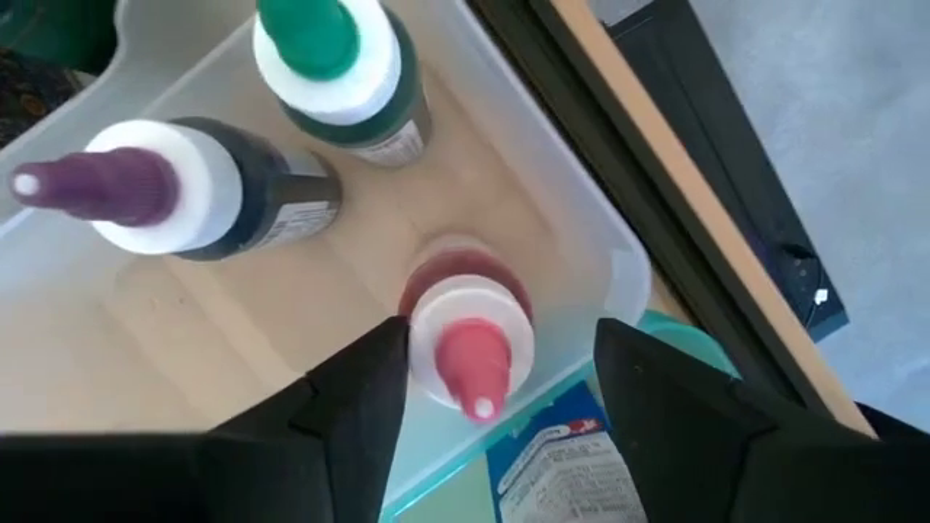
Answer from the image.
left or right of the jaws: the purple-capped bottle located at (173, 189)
left
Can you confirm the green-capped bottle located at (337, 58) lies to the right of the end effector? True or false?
False
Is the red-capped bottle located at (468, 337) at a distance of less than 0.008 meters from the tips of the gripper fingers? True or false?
False
